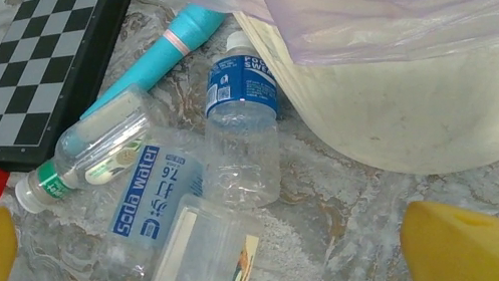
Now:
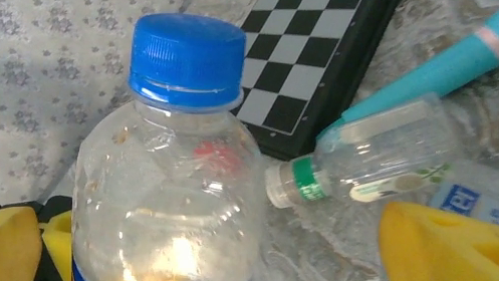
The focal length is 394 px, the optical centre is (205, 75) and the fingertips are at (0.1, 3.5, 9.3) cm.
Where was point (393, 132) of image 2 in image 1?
[109, 120]
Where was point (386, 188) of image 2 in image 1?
[112, 166]
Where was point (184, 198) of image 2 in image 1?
out of view
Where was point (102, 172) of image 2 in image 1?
out of view
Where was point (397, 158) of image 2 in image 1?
[113, 138]
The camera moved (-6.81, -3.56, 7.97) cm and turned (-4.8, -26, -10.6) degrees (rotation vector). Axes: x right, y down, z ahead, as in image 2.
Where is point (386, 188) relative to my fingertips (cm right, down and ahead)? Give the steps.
Same point in image 1: (112, 166)
Lens distortion: small
Without the rotation = (112, 166) rotated by (4.8, 26, 10.6) degrees = (281, 129)
Disparity in x = 281 - 386 = -105 px
Pixels from centre = 281 - 205 = 76 px
Depth = (focal length * move right - pixels from centre * move ahead) / disparity = (394 * (-6.81) - 76 * 7.97) / (-105) = (-2683.14 - 605.72) / (-105) = -3288.86 / (-105) = 31.3 cm
Right of the camera = (x - centre x) * depth / focal length = (386 - 205) * 31.3 / 394 = 14.4 cm
Down from the camera = (y - centre y) * depth / focal length = (188 - 75) * 31.3 / 394 = 9.0 cm
From the fingertips = (right, down, depth) - fingertips = (14.4, 9.0, 31.3) - (0.1, 3.5, 9.3) = (14.3, 5.5, 22.0) cm
Would closing now pinch that exact spot? no
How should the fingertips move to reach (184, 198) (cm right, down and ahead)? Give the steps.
Same point in image 1: out of view, so can't triangulate
Estimated depth ~ 9.6 cm
Right of the camera = (x - centre x) * depth / focal length = (184 - 205) * 9.6 / 394 = -0.5 cm
Down from the camera = (y - centre y) * depth / focal length = (198 - 75) * 9.6 / 394 = 3.0 cm
From the fingertips = (right, down, depth) - fingertips = (-0.5, 3.0, 9.6) - (0.1, 3.5, 9.3) = (-0.6, -0.5, 0.3) cm
Would closing now pinch that exact spot? yes
